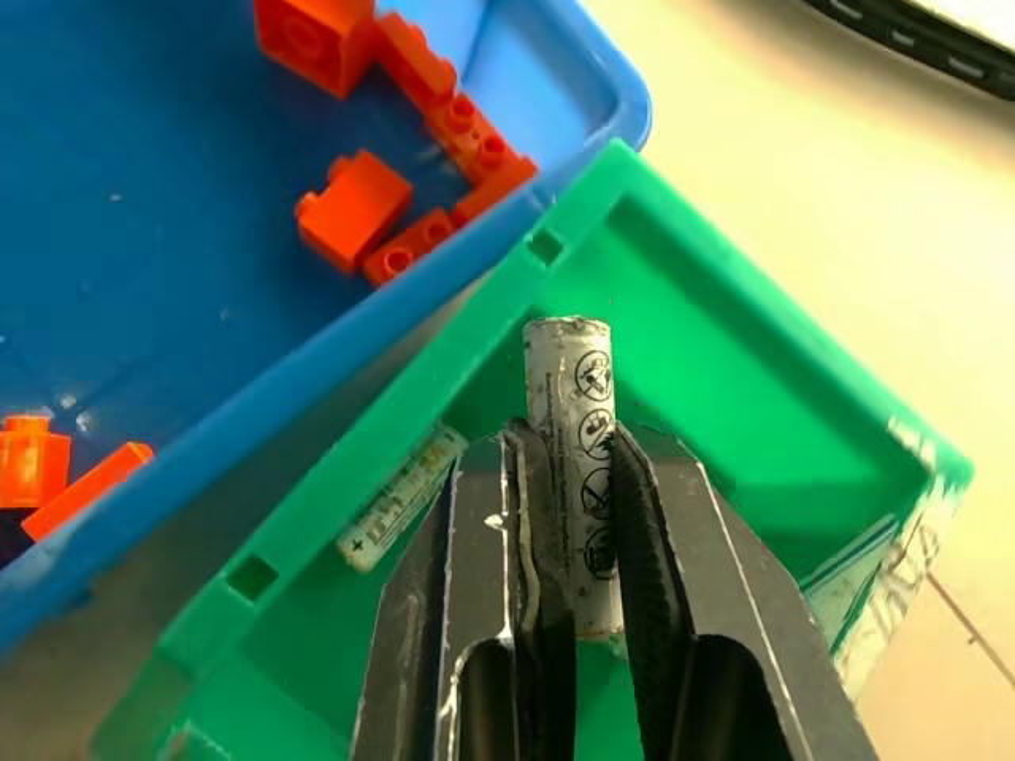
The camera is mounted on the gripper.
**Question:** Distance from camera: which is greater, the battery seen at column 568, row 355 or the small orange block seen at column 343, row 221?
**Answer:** The small orange block

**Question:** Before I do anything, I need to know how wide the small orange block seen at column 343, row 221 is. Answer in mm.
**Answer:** 21 millimeters

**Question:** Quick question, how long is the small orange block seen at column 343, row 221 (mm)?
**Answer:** 33 millimeters

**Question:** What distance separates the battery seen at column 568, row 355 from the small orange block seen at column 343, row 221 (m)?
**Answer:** 0.115 meters

